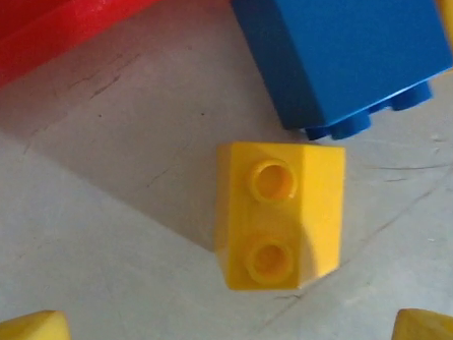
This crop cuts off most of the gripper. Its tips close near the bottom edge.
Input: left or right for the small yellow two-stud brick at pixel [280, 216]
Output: right
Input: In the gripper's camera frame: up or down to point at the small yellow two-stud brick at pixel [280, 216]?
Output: That's a move up.
